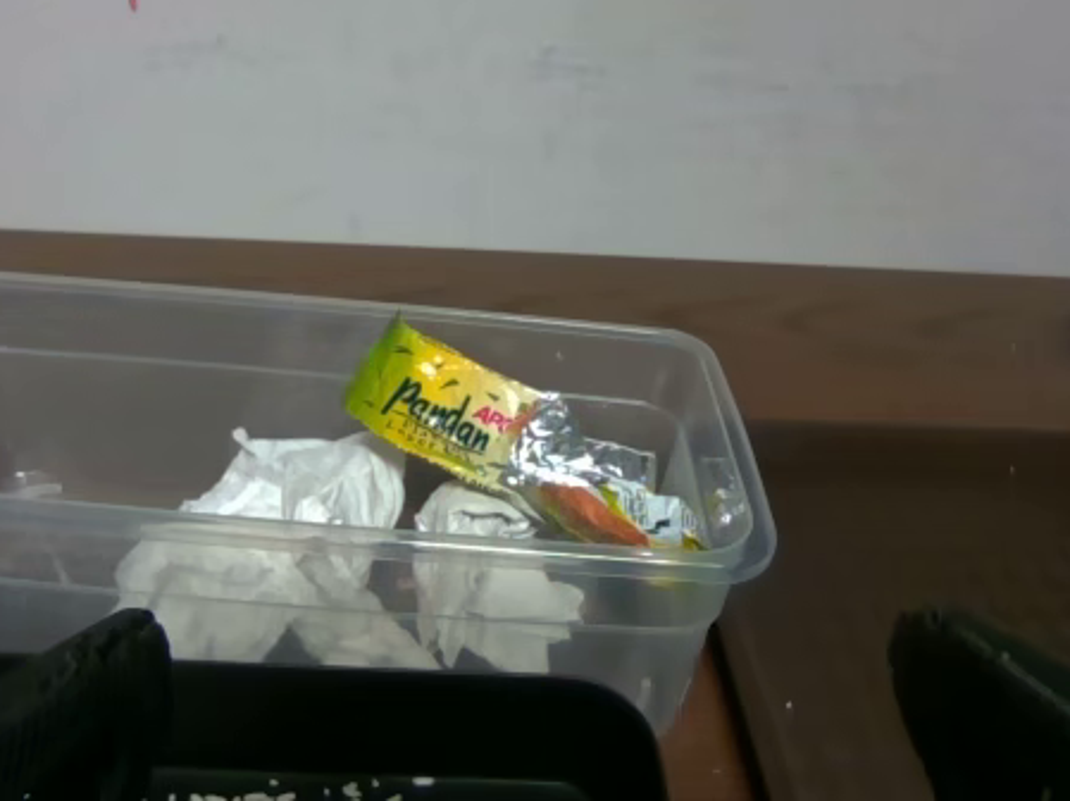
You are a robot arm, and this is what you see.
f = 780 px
Input: For a two-finger grasp, how wide is the small yellow-green snack packet at (430, 399)?
Options: 64 mm | 136 mm
Output: 64 mm
Input: How far from the camera would you say the small yellow-green snack packet at (430, 399) is?
Options: 568 mm | 298 mm
Output: 298 mm
